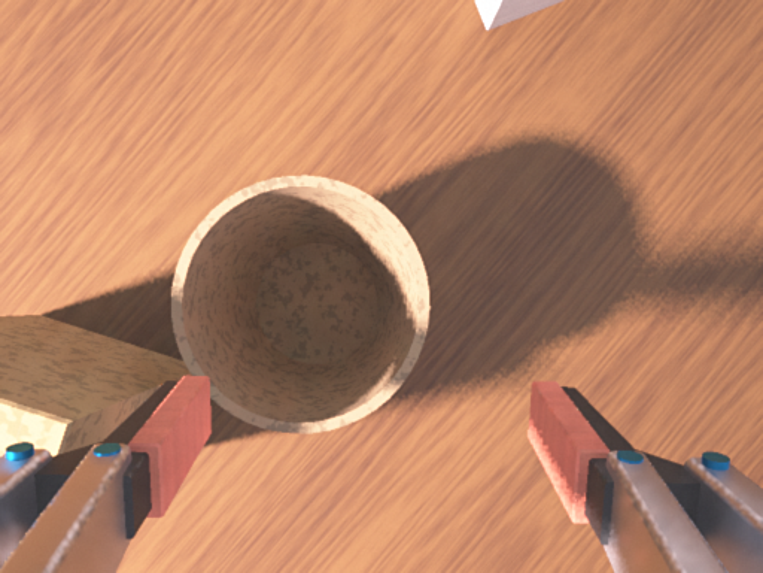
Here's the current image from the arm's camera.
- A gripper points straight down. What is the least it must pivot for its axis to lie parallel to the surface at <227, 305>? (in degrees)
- 9 deg
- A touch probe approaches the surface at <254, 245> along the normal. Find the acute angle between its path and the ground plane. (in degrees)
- 10 deg
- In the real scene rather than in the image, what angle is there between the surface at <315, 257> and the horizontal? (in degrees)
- 0 deg
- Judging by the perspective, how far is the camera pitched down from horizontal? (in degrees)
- 88 deg
